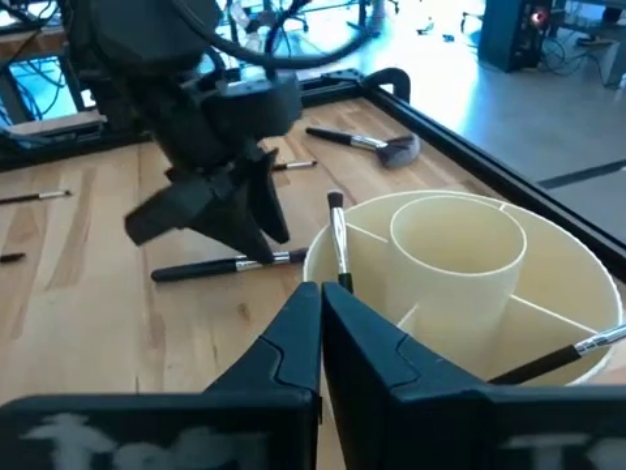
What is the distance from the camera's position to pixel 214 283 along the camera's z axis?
0.353 metres

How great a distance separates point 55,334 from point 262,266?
17.2cm

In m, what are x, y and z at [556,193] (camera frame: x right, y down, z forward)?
(1.042, -0.178, 1.881)

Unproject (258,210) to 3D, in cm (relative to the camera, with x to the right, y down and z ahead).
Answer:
(-4.6, -2.0, 35.6)

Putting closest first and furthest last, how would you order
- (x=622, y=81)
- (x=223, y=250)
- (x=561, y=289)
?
1. (x=561, y=289)
2. (x=223, y=250)
3. (x=622, y=81)

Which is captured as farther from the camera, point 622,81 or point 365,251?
point 622,81

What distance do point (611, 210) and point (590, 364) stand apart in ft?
6.406

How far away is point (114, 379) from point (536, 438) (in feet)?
0.998

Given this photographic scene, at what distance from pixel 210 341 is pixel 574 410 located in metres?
0.294

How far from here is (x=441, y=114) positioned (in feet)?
8.651

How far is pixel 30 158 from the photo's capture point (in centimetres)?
54.9

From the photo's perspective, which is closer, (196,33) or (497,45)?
(196,33)

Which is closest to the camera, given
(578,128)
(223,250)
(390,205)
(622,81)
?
(390,205)

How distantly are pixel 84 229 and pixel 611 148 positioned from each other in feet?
8.225

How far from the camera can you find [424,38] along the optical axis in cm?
393.9

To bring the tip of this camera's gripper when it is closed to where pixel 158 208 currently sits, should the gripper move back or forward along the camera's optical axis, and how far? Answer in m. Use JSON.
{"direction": "forward", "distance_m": 0.134}

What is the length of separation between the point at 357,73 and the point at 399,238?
536mm

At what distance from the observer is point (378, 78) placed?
0.654 meters

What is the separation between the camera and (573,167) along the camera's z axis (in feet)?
6.799

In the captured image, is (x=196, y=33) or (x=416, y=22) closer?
(x=196, y=33)

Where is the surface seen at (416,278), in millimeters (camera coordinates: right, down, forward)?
(47, 20, 198)

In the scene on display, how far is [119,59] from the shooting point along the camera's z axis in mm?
211

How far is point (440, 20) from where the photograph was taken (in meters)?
3.990

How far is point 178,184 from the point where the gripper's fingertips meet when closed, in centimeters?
17.4

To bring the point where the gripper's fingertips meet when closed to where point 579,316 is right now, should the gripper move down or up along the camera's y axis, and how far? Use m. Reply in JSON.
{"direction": "down", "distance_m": 0.023}

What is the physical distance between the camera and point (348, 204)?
43.4 cm

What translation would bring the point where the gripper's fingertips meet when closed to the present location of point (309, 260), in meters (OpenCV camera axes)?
(-0.006, -0.004, 0.125)
